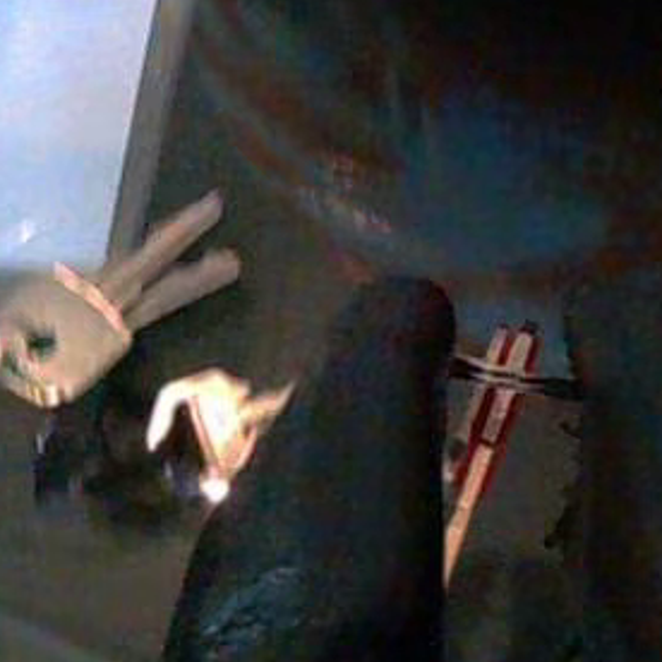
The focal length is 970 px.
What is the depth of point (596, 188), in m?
0.208
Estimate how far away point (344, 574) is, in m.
0.060
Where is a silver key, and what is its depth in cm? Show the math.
Position in the image: (63, 329)
Edge pixels: (1, 378), (220, 215)
Size in the image = sqrt((220 - 1)^2 + (378 - 215)^2) = 273 px
Actual size ≈ 5.4 cm
Depth = focal length * actual size / size in the image = 970 * 5.4 / 273 = 19.2 cm
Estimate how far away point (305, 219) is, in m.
0.209
